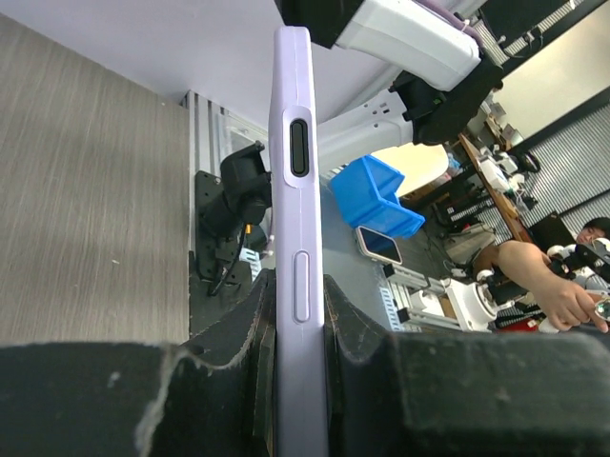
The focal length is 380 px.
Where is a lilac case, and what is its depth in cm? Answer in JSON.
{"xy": [301, 419], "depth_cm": 8.4}
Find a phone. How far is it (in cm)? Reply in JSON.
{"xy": [377, 247], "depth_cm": 90.0}
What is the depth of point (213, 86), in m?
0.739
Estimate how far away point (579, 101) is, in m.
3.823
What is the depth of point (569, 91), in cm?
390.7
